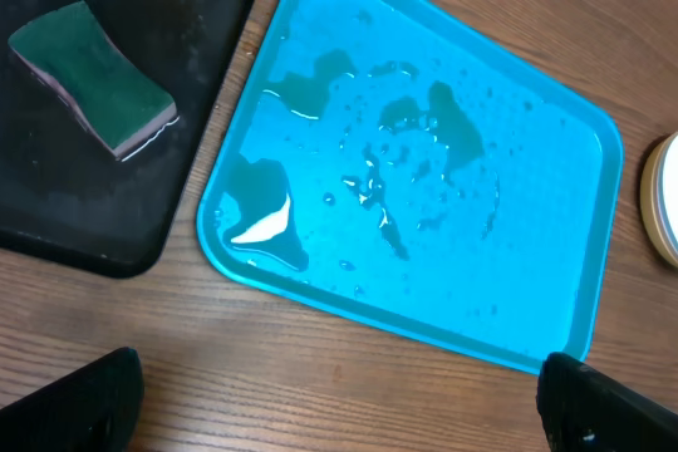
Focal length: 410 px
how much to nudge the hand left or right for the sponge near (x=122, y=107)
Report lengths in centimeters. Left by 14.7 centimeters
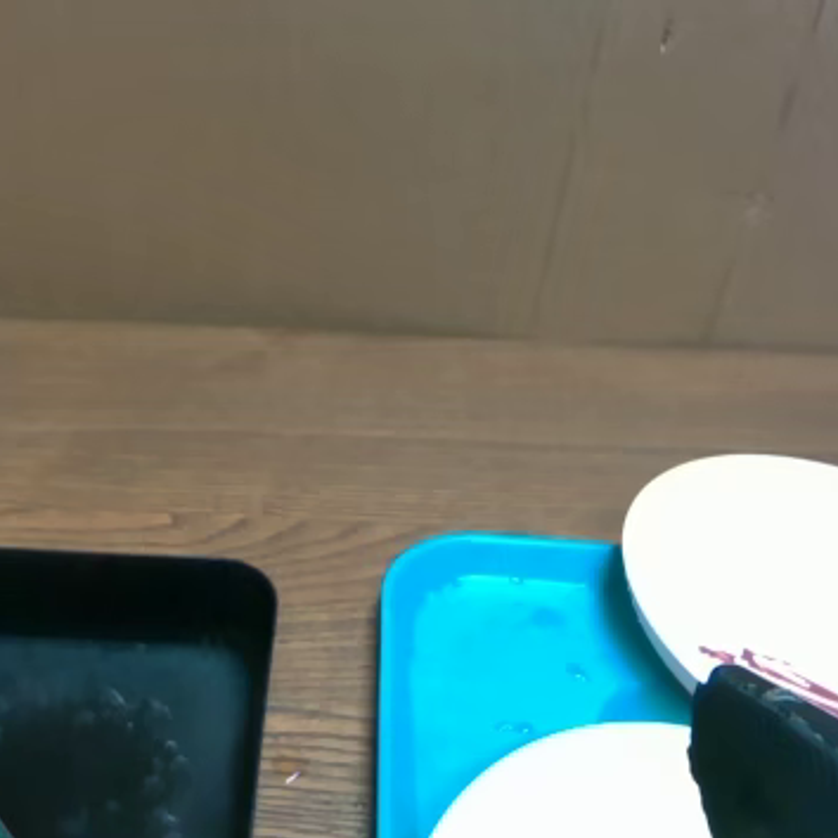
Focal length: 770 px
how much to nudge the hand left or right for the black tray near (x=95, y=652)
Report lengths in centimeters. Left by 9.3 centimeters
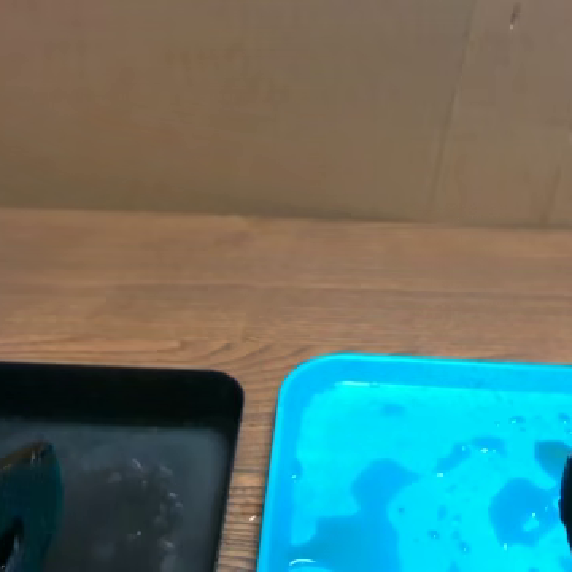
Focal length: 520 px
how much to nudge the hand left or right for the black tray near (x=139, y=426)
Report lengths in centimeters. Left by 10.6 centimeters
